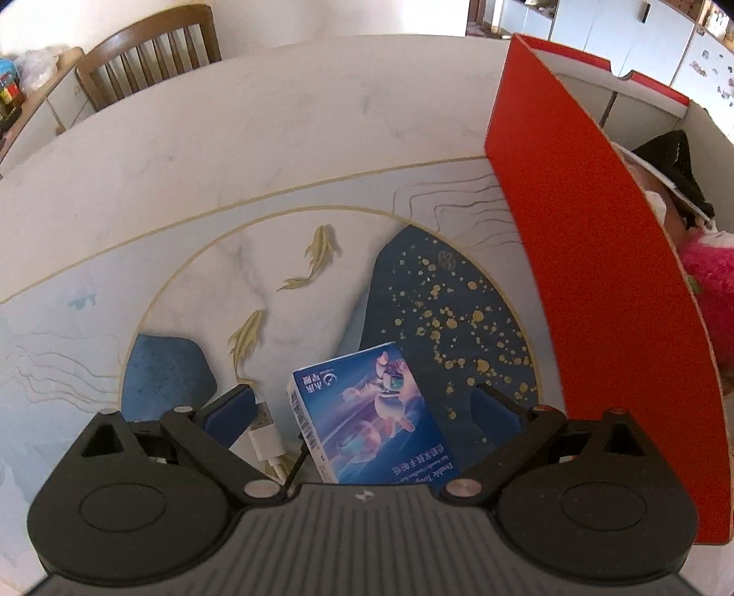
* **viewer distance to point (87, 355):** 17.5cm.
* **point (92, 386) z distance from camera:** 16.6cm.
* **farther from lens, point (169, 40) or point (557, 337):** Point (169, 40).
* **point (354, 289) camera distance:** 19.1cm.
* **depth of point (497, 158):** 21.9cm.
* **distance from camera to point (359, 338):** 17.8cm.
